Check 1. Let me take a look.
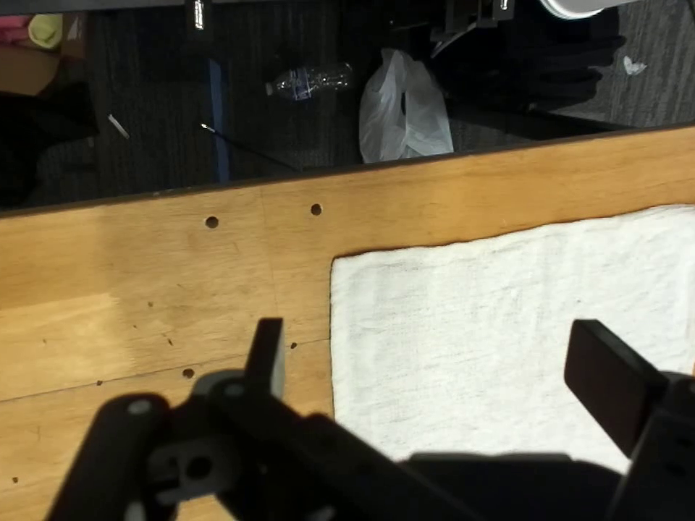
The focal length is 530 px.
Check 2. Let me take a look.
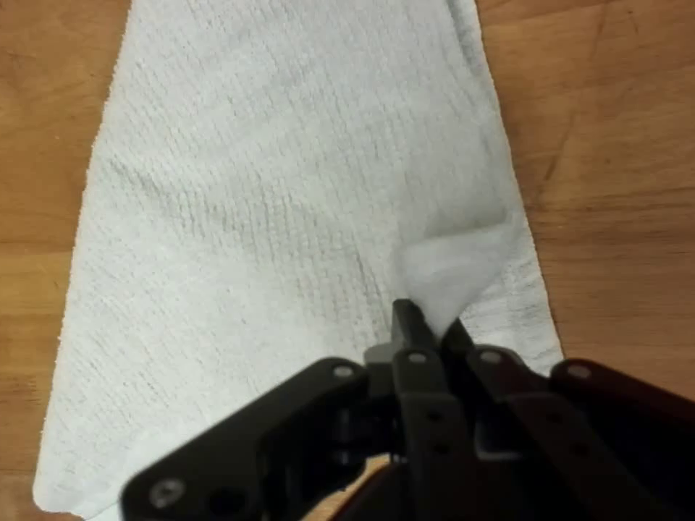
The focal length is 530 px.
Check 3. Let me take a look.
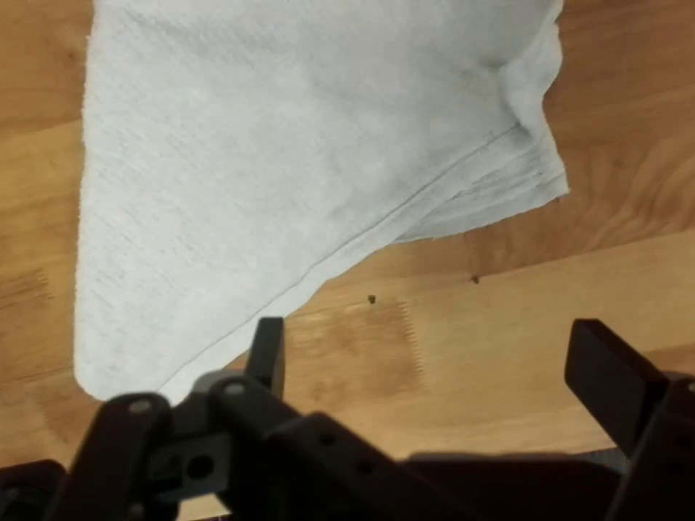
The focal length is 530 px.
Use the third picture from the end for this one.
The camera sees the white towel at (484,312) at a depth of 49.2 cm.
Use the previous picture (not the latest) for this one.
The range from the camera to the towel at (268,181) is 25.7 cm.
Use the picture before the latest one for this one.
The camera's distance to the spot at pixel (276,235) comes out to 26.1 cm.
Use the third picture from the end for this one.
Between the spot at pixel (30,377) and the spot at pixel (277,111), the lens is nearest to the spot at pixel (30,377).
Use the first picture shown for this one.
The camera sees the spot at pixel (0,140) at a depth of 102.1 cm.
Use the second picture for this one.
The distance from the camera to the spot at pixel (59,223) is 30.4 cm.
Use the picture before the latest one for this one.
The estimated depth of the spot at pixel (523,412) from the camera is 10.1 cm.
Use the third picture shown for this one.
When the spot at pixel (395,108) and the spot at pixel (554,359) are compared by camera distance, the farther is the spot at pixel (554,359).
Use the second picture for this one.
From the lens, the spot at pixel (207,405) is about 29.6 cm away.
